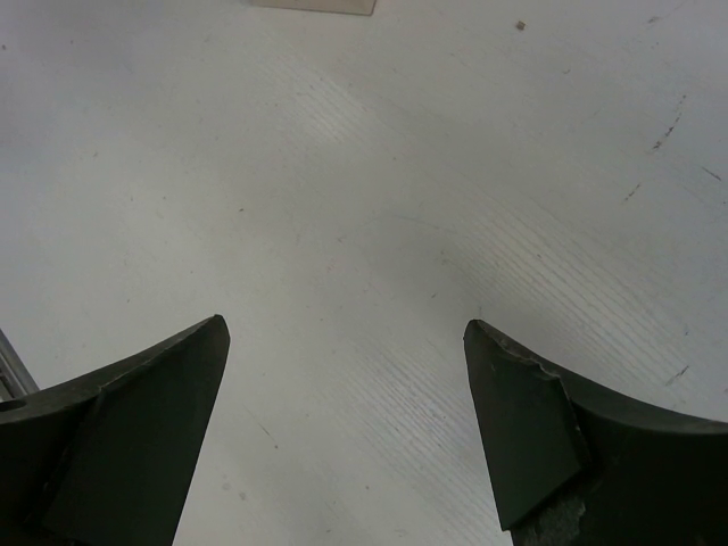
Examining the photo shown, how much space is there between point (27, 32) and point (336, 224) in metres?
0.423

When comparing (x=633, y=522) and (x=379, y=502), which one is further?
(x=379, y=502)

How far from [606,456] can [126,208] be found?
1.382 feet

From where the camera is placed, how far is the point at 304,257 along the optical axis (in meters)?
0.326

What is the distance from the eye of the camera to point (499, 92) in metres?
0.284

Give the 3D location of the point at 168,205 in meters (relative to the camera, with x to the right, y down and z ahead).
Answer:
(-0.166, -0.063, 0.376)

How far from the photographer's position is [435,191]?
295 mm

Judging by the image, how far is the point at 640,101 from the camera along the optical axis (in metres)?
0.255

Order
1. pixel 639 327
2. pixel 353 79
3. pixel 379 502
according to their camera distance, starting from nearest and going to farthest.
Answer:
pixel 639 327 → pixel 379 502 → pixel 353 79

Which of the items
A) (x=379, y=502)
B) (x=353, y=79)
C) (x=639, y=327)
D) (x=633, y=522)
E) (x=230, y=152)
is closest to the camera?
(x=633, y=522)

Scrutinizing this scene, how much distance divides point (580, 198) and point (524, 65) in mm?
93

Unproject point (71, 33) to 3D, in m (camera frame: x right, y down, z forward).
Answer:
(-0.292, -0.245, 0.438)

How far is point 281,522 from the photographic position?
0.317m

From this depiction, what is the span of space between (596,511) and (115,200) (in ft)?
1.426

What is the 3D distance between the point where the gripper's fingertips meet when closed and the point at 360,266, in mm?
162

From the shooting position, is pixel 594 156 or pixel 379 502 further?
pixel 379 502

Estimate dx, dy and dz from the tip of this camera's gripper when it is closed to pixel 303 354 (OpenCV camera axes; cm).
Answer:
(-3.8, 3.7, 17.1)

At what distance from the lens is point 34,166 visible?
0.443 meters

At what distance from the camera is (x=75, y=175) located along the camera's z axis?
42.1cm

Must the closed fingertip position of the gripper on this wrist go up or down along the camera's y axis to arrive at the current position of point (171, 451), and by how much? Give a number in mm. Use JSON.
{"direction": "down", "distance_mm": 25}

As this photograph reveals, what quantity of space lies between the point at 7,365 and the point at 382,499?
39.8 cm

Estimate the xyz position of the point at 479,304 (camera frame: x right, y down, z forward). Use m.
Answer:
(0.072, 0.015, 0.279)

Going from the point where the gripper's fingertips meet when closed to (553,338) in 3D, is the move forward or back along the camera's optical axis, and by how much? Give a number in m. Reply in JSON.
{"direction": "forward", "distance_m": 0.113}

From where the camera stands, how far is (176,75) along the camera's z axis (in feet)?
1.258

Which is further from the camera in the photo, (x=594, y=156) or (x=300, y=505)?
(x=300, y=505)

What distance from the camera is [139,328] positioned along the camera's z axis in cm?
37.8
